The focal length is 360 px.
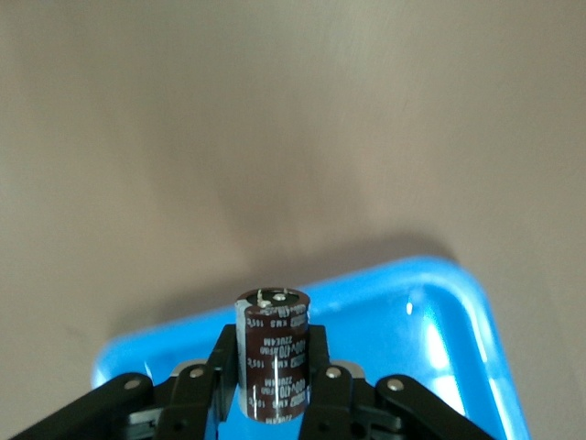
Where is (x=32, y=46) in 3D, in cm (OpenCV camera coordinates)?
(-19.6, -13.2, 26.3)

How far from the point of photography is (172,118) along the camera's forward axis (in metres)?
0.25

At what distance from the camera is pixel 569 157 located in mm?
207

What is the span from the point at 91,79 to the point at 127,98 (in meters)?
0.03

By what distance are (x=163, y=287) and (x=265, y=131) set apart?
13.6cm

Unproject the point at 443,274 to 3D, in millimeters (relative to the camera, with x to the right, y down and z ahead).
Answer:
(81, 28, 193)

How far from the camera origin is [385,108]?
0.22 metres

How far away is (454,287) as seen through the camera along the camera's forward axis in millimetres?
193

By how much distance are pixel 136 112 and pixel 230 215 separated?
101mm

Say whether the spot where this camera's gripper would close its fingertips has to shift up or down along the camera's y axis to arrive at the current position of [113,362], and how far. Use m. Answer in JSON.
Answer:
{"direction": "down", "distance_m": 0.031}

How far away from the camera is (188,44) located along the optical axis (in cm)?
24.2

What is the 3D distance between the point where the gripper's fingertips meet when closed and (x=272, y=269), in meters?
0.09

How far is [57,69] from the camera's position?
261 mm

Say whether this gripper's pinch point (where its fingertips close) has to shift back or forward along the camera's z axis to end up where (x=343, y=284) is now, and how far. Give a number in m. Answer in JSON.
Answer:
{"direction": "forward", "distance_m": 0.039}

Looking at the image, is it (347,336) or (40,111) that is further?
(40,111)

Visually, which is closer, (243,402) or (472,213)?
(243,402)

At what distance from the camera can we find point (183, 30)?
241 millimetres

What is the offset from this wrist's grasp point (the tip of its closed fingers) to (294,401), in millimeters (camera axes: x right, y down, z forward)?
(10, 8, -24)

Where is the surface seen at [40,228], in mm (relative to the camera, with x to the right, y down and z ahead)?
(-201, 4, 276)

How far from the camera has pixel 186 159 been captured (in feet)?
0.82

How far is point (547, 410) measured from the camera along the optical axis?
223mm

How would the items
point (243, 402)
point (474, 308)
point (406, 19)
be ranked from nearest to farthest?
point (243, 402), point (474, 308), point (406, 19)

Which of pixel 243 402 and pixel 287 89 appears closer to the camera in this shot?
pixel 243 402

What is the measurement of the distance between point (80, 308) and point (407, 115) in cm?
28.1

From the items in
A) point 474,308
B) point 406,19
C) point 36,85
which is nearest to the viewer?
point 474,308

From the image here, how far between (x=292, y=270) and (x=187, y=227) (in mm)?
82

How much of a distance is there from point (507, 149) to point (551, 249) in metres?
0.07
